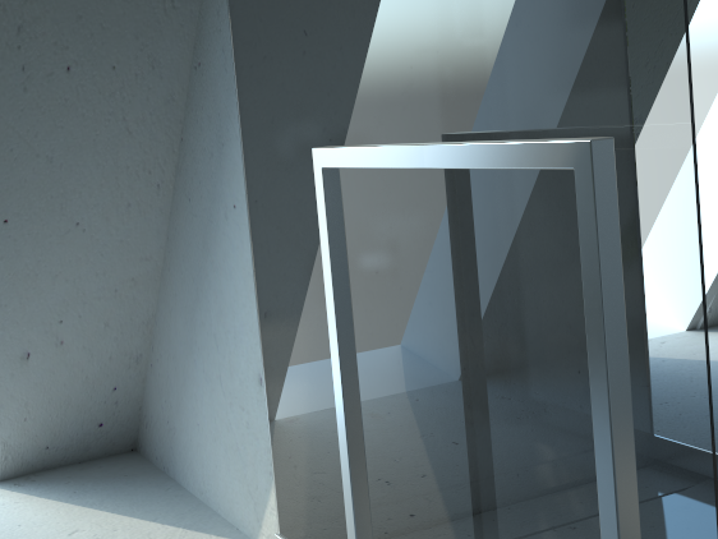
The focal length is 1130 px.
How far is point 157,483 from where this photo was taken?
116 inches

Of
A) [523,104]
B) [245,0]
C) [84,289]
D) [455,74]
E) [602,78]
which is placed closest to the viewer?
[602,78]

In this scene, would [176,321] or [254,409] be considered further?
[176,321]

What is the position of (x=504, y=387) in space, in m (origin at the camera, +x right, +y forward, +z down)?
(0.19, 1.55, 0.16)

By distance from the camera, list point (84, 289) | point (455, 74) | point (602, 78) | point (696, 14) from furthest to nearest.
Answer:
point (84, 289) → point (696, 14) → point (455, 74) → point (602, 78)

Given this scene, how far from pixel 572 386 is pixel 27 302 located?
1.66m

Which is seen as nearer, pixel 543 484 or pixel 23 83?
pixel 543 484

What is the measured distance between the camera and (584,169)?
1.14 metres

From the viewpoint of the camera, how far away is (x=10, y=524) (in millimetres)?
2721

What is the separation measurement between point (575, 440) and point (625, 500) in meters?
0.25

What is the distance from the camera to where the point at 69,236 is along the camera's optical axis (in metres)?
2.61

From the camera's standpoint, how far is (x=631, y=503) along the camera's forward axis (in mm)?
1181

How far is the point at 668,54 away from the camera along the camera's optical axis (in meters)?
1.19

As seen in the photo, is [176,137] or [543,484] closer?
[543,484]

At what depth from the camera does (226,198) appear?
2.36 m

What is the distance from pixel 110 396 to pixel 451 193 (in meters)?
1.72

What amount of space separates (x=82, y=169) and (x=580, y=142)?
1598 millimetres

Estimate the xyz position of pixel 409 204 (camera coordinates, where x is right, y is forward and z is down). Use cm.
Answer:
(8, 170, -10)

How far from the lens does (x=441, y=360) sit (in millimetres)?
1684

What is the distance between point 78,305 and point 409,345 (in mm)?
1267

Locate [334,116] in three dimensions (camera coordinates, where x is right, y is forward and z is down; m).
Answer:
(-0.04, 1.88, -0.25)

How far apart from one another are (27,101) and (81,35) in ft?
0.61

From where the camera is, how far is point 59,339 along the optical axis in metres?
2.82
